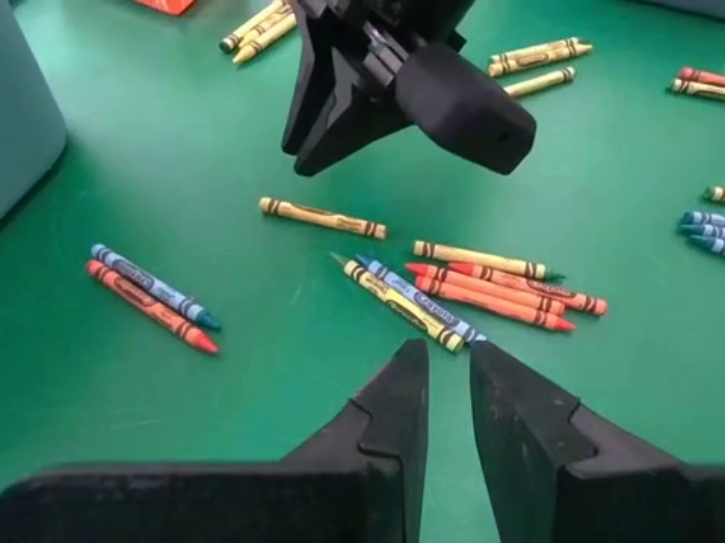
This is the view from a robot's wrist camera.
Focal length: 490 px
Prompt: Which side would I find the light blue paper-wrapped crayon near (182, 303) on relative to my fingers, left or right?
Response: left

Prompt: Which side would I find the blue-grey crayon near (379, 270) on relative to my fingers, left or right?
Response: left

Prompt: Which side would I find the orange-red crayon near (141, 300) on relative to my fingers, left or right?
Response: left

Prompt: Along the gripper's pointing direction, how far is the fingertip plane from the light blue paper-wrapped crayon near (182, 303)?
Response: 0.143 m

Prompt: How much distance separates the camera from the blue-grey crayon near (379, 270)?
Response: 0.277 m

Prompt: Would the orange-red crayon near (141, 300) remain out ahead of the end effector after it moves 0.08 m forward? Write 1 for yes and 0 for no.
Response: 1

